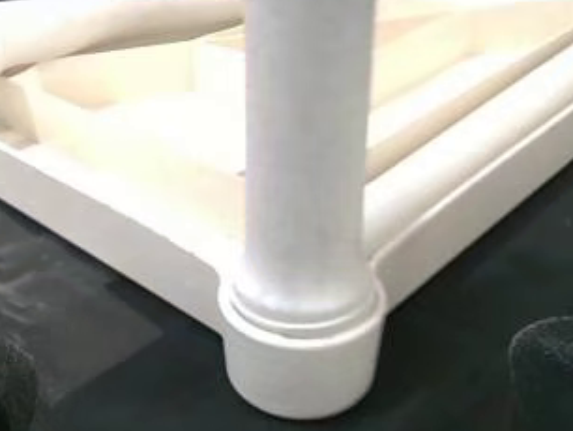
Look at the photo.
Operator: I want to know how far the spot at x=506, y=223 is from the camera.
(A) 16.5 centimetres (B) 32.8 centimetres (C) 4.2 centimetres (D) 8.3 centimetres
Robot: B
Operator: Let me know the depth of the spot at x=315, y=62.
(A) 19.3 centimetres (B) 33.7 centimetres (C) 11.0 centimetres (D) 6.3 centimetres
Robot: A
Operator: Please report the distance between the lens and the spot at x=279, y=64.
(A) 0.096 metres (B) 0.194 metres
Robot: B
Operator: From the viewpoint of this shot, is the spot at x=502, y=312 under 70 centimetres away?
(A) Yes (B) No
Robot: A
